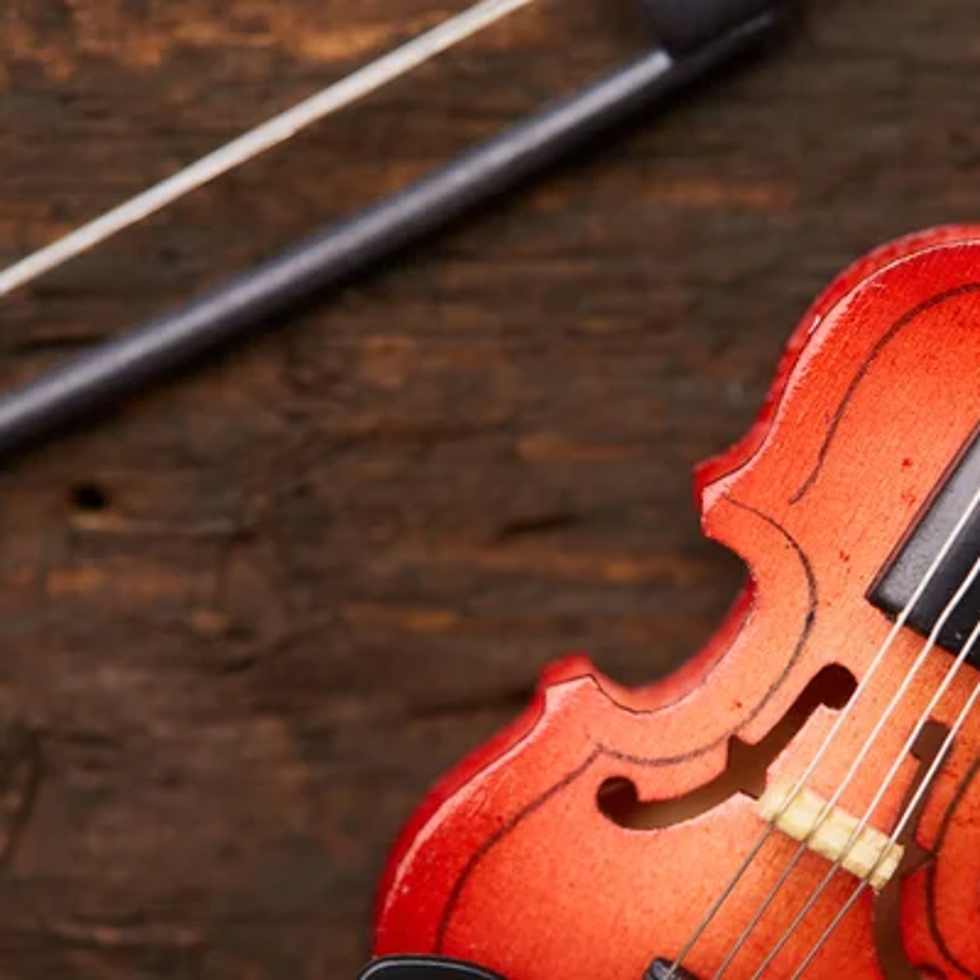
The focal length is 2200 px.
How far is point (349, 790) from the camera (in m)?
0.204
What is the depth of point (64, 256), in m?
0.200
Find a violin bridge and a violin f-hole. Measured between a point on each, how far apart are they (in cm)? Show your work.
Violin bridge: at (831, 834), depth ≈ 17.7 cm
Violin f-hole: at (738, 763), depth ≈ 18.0 cm
Gap across the image ≈ 0.9 cm
Depth gap = 18.0 - 17.7 = 0.3 cm
Straight-line distance = √(gap across the image² + depth gap²) = √(0.9² + 0.3²) = 0.9 cm
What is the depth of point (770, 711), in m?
0.179
